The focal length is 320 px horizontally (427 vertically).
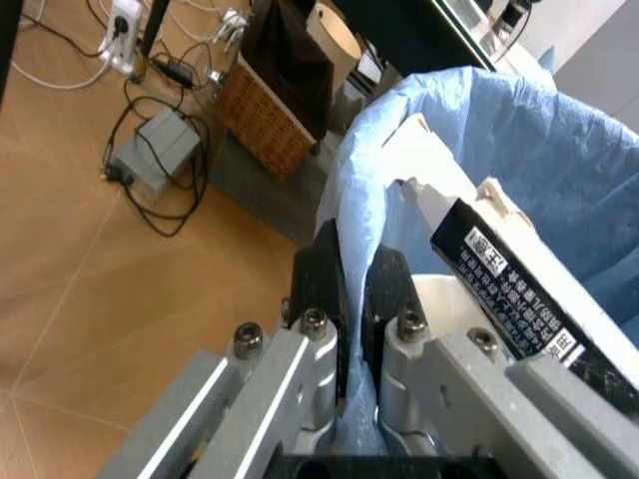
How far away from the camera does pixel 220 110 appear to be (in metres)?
1.046

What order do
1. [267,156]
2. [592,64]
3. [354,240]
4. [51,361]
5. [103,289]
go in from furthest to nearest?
[592,64], [267,156], [103,289], [51,361], [354,240]

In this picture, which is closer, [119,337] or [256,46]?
[119,337]

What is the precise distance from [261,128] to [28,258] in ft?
2.149

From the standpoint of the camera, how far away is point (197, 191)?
1054 mm

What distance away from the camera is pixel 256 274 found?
105.9 centimetres

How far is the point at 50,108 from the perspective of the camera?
869 mm

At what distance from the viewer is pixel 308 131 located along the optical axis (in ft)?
3.472

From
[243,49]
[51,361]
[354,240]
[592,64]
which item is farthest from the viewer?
[592,64]

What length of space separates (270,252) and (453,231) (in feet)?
3.405

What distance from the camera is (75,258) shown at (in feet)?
2.467

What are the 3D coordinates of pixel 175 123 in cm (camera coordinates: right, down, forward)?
(-48.3, -30.1, 106.3)

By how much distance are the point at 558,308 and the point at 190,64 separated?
1.454m

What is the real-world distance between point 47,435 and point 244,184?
0.723m

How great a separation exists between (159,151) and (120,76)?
287 mm

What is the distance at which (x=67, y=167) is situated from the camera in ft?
2.719

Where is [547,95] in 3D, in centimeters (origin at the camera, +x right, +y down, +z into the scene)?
(12.2, -5.9, 17.0)

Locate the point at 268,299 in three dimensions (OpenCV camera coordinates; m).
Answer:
(-0.167, 0.140, 1.046)

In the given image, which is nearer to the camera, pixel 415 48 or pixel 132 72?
pixel 415 48

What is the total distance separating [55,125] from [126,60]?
309mm

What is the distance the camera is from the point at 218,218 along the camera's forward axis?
1.062m

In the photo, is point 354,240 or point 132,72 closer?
point 354,240

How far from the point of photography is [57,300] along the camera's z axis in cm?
69.5
